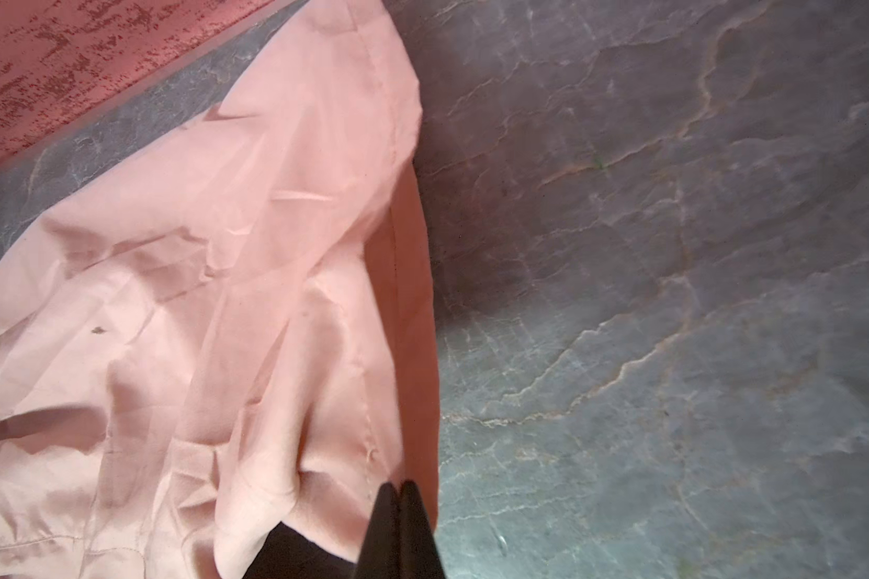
[request] How far laterally do the gripper fingers have to travel to be aligned with the pink cloth at pixel 180,386?
A: 0.143 m right B: 0.143 m left
[reply] B
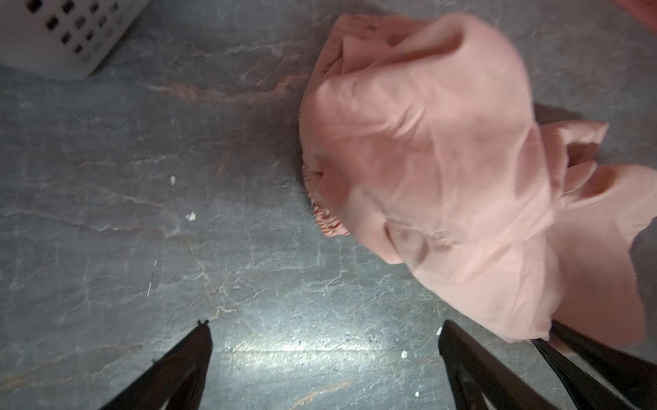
[request] How far laterally do the gripper fingers have to travel to be aligned with the white perforated basket at pixel 58,36?
A: 0.138 m left B: 0.138 m right
[reply] A
